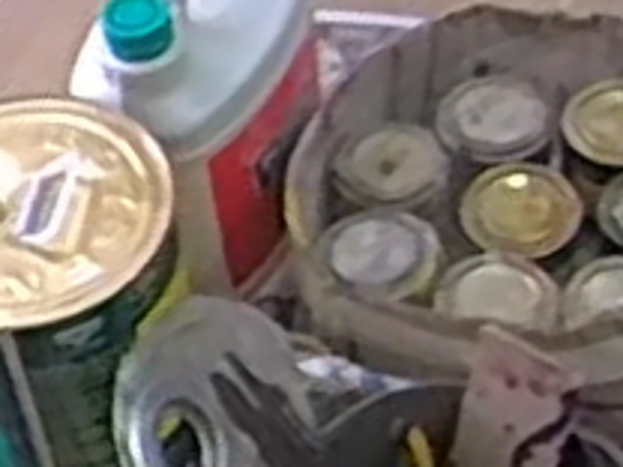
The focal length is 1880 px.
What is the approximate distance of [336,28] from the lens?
1.410 meters

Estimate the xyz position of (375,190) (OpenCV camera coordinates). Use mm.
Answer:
(40, -27, 1181)

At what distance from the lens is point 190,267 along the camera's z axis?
112.8 centimetres

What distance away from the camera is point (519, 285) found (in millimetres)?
1121

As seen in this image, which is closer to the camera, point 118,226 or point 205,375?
point 205,375

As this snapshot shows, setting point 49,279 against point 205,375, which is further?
point 49,279

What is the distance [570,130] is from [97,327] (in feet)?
1.248

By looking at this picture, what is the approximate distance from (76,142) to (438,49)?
0.289 meters

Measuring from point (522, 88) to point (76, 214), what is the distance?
1.285ft

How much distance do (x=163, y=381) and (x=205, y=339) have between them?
3.9cm

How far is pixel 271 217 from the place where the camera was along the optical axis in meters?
1.146

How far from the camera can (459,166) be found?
1.202 metres

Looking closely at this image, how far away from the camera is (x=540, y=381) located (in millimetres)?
904

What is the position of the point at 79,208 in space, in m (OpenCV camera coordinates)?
(-0.127, -0.014, 1.027)

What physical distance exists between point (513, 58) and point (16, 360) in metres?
0.445

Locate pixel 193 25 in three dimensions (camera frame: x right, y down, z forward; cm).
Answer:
(-6.9, -12.2, 110.4)

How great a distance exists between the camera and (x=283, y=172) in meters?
1.156

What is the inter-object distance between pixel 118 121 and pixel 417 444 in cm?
25.5

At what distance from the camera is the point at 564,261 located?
1.198 metres

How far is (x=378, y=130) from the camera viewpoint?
1189 millimetres
